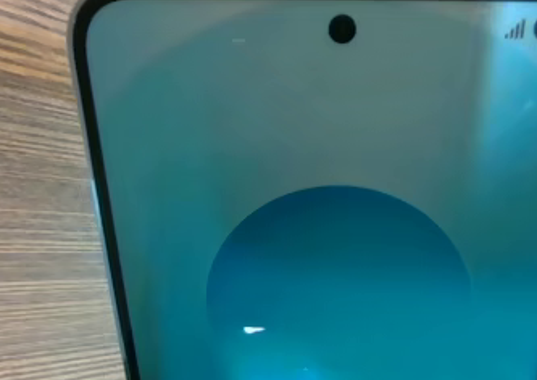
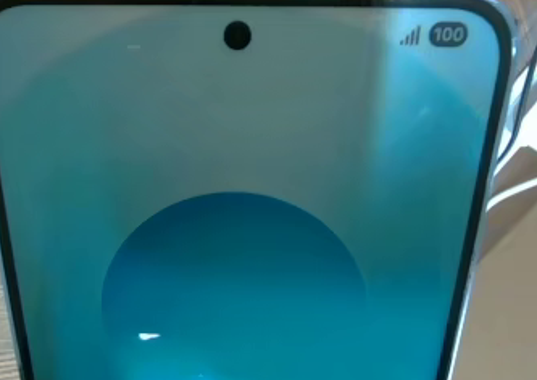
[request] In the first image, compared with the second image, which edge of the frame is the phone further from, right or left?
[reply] Left.
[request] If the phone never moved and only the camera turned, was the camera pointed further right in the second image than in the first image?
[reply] Yes.
